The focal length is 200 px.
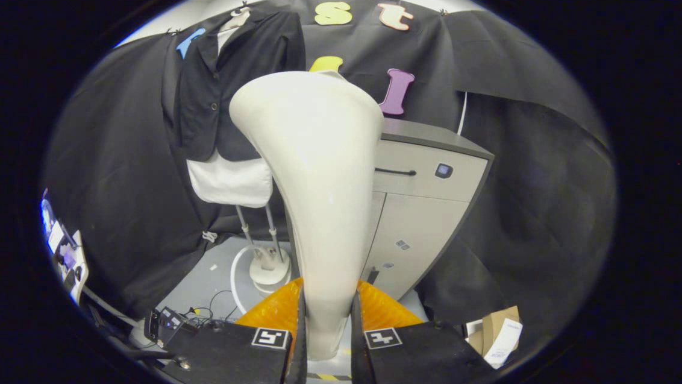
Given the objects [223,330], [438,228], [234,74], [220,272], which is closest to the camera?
[223,330]

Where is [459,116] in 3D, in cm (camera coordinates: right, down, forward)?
(64.8, -48.8, 86.4)

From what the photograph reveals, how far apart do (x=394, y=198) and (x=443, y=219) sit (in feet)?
0.598

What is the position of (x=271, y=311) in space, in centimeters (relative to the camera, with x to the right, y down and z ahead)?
(-3.7, 7.3, 8.3)

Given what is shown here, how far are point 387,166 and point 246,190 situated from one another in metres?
0.413

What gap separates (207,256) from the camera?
1.194m

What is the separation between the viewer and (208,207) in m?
1.285

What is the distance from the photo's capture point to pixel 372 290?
0.115m

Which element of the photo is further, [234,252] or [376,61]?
[234,252]

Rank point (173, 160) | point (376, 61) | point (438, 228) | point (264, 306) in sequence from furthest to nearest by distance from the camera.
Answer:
point (173, 160) → point (376, 61) → point (438, 228) → point (264, 306)

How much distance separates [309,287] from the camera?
0.108 metres

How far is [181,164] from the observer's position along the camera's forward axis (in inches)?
38.79

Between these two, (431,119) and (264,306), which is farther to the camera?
(431,119)

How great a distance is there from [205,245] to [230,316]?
29.01 inches

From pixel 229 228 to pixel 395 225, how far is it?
4.490ft

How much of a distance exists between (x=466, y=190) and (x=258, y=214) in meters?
1.135

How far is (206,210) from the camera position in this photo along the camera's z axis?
4.200ft

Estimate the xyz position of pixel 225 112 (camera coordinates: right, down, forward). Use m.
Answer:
(-0.316, -0.264, 0.443)

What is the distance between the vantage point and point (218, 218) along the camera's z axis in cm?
138.4

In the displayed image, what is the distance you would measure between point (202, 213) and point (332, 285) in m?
1.567

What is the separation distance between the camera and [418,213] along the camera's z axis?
0.519 metres

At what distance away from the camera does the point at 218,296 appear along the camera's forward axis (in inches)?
35.76

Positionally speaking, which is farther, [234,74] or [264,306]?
[234,74]
